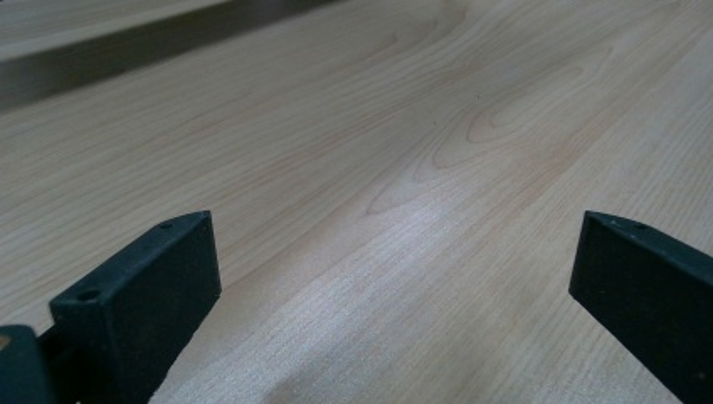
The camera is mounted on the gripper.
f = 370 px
> Which lies at a shorter distance from the camera: the surface at (153, 260) or the surface at (226, 292)?
The surface at (153, 260)
> Check which of the surface at (163, 177) and the surface at (123, 287) is farther from the camera.
The surface at (163, 177)
> Give me the range from the camera to the surface at (523, 103). No need to be exact. Spell it out.
Twenty-three centimetres
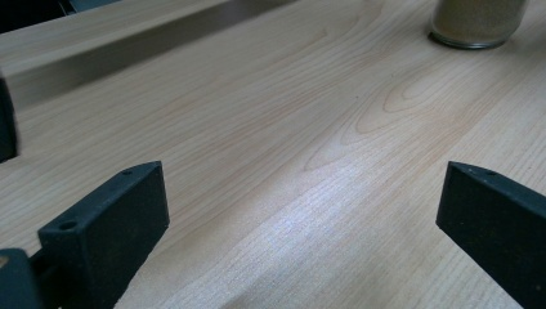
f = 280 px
> Which lies at a shorter distance from the camera: the surface at (348, 119) or the surface at (224, 90)?
The surface at (348, 119)
> Check which of the surface at (122, 45) and the surface at (102, 81) is farther from the camera.
The surface at (122, 45)
> Give me the range from the camera to the surface at (443, 65). No need to be exact. Spell it out.
Twenty-four centimetres
